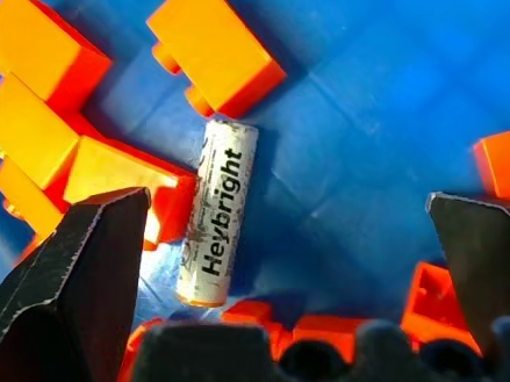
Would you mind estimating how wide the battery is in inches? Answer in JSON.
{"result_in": 0.5}

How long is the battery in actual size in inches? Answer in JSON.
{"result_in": 1.8}

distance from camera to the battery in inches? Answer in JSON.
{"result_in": 4.4}

